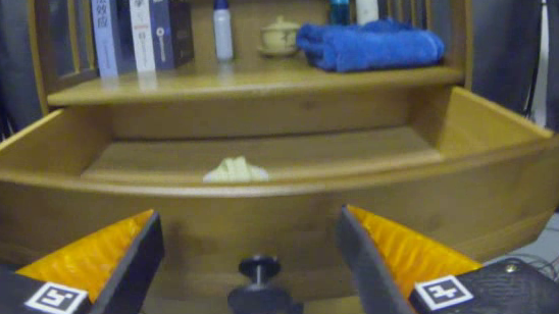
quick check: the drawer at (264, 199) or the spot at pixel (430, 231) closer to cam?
The drawer at (264, 199) is nearer the lens.
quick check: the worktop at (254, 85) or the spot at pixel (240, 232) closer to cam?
The spot at pixel (240, 232) is nearer the lens.
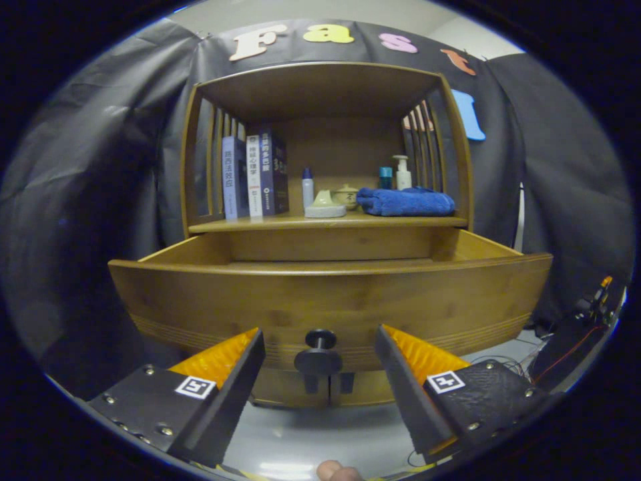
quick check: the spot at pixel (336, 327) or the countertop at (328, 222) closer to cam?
The spot at pixel (336, 327) is nearer the lens.
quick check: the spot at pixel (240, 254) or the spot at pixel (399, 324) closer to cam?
The spot at pixel (399, 324) is nearer the lens.
